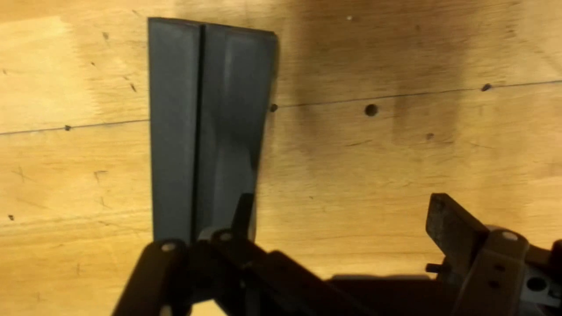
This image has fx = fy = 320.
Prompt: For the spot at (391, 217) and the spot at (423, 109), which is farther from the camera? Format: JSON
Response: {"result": "spot at (391, 217)"}

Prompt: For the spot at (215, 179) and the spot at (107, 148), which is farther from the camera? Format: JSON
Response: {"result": "spot at (107, 148)"}

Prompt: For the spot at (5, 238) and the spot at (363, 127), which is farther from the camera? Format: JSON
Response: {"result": "spot at (5, 238)"}

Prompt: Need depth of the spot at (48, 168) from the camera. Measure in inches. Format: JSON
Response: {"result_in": 10}

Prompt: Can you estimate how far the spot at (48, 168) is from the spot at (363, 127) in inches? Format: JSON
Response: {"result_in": 10}

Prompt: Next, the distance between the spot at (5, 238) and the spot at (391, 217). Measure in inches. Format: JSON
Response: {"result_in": 14}

